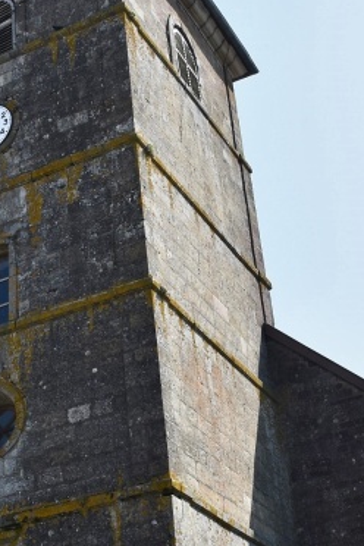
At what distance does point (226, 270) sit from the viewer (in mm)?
16261

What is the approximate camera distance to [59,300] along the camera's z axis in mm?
13448

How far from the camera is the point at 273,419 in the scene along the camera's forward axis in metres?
16.0

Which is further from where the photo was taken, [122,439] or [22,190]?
[22,190]

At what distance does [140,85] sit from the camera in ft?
49.2

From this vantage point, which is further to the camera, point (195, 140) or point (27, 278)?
point (195, 140)

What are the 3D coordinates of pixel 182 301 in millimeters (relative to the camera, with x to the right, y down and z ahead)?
(6, 373, 13994)

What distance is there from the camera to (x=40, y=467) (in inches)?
492

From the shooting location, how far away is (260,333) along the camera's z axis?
16.9 metres

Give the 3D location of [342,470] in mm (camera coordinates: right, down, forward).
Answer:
(2266, 2791, 15270)

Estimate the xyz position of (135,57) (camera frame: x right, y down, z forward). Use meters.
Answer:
(-0.65, -3.01, 15.21)

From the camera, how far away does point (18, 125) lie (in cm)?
1528

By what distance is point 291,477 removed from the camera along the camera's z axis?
15.7m

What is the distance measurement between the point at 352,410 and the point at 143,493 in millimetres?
4884

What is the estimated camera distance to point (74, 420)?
12518mm

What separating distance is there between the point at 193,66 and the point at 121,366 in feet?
23.8

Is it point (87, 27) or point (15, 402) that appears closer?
point (15, 402)

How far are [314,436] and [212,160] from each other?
4.75m

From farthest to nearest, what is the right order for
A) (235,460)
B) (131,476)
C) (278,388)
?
(278,388), (235,460), (131,476)

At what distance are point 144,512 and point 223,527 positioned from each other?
5.30 ft

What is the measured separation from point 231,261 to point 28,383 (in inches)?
183

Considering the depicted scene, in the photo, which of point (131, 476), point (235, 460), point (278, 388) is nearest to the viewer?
point (131, 476)

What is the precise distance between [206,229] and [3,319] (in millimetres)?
3462
